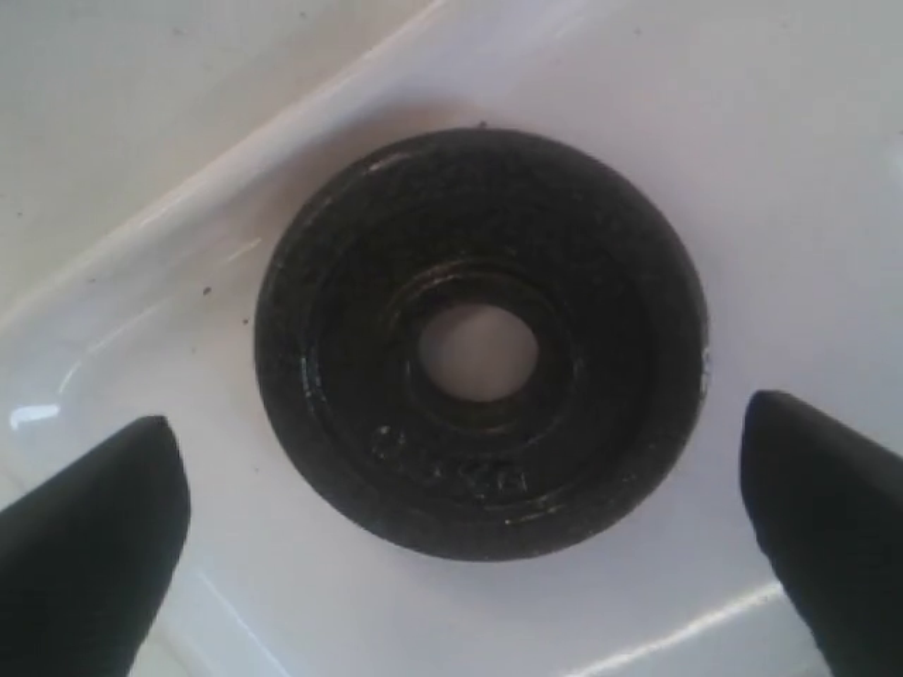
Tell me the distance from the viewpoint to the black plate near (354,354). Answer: 14.1 cm
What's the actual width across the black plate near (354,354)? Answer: 9.0 cm
